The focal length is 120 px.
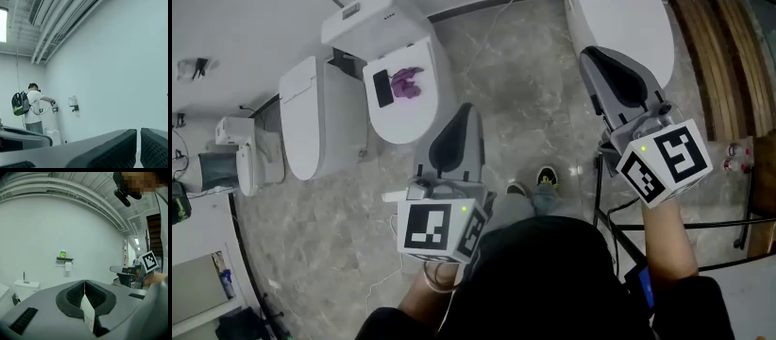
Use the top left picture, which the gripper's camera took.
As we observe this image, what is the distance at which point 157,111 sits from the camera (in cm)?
82.8

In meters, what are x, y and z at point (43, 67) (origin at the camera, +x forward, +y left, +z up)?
(4.207, 1.391, 0.541)

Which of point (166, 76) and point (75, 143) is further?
point (166, 76)

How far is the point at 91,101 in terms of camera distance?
5.689ft

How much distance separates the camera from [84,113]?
1932 millimetres

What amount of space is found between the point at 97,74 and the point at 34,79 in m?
2.977

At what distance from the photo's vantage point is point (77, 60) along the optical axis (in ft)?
6.916

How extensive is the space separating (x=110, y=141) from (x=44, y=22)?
2.595 metres

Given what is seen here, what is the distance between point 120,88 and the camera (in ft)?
3.962

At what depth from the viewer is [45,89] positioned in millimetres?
4098

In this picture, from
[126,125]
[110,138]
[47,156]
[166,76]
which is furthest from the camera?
[126,125]

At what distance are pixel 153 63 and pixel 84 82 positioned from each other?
1.213 metres

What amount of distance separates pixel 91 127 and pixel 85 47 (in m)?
1.233

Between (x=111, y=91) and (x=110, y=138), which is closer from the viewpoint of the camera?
(x=110, y=138)

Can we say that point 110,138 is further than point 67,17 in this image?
No

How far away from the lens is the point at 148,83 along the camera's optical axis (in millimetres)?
902

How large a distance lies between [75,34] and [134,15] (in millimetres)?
1435

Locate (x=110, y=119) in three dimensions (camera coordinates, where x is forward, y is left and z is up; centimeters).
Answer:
(138.0, -29.0, -43.0)

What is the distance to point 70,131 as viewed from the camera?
2.454 m

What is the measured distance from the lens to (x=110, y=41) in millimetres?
1354

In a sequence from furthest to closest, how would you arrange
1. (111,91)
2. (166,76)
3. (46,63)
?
(46,63)
(111,91)
(166,76)

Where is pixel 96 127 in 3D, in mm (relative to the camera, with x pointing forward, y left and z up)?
(1647, -143, -614)

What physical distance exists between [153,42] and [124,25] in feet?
1.486
